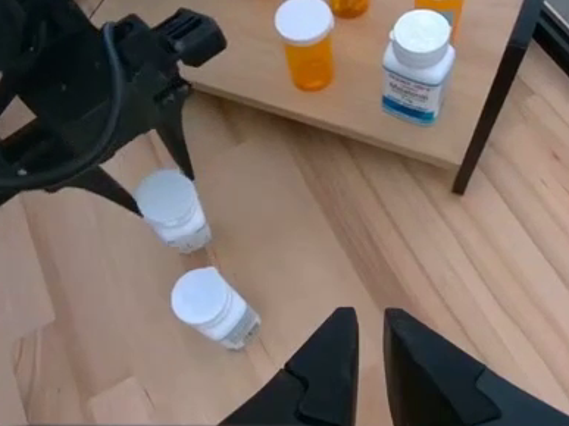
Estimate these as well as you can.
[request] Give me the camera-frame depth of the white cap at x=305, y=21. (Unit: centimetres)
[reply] Close to 36.7cm.
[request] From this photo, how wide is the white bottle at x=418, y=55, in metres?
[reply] My estimate is 0.050m.
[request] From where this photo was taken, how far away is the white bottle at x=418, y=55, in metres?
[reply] Looks like 0.330m.
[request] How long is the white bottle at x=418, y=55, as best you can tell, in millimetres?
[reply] That's around 86mm.
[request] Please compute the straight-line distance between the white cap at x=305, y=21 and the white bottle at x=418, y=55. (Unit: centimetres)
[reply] They're about 9.7cm apart.
